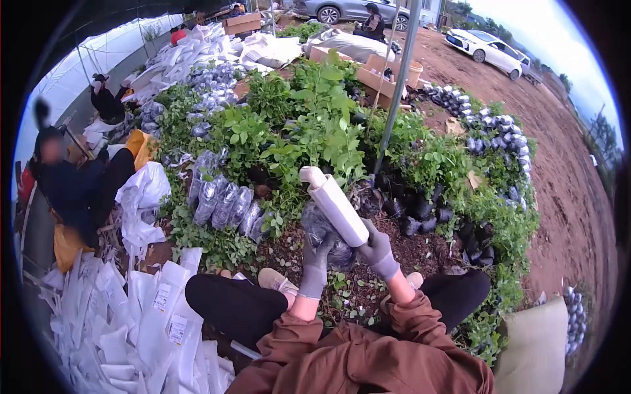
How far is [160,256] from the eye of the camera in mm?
728

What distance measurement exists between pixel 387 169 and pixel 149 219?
128.5 centimetres

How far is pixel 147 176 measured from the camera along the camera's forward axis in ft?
2.385

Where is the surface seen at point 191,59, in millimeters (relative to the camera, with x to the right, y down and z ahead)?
(-1313, -1454, 1328)

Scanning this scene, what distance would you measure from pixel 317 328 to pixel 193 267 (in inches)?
24.43

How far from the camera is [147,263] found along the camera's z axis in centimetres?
72.0

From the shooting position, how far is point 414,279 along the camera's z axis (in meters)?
0.789

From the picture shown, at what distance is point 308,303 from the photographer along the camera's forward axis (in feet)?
1.248

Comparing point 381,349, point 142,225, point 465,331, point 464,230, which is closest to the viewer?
point 381,349

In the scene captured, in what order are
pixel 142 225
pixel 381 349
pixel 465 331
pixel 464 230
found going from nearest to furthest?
pixel 381 349 → pixel 465 331 → pixel 142 225 → pixel 464 230

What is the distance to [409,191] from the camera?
956mm

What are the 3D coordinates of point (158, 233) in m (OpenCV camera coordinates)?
(-0.824, 0.155, 0.770)

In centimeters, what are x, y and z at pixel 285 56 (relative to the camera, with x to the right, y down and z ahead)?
(-41.7, -172.7, 188.6)

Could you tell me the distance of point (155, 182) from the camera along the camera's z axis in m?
0.829

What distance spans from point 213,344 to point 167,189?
0.838 meters

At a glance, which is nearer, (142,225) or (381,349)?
(381,349)

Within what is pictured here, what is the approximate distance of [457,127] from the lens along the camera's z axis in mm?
1507

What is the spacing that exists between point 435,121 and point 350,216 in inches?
70.55

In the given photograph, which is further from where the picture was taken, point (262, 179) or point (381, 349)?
point (262, 179)

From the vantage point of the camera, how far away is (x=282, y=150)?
66.7cm

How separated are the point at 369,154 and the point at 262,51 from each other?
1848 mm

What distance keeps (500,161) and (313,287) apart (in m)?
1.668

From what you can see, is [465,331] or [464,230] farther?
[464,230]
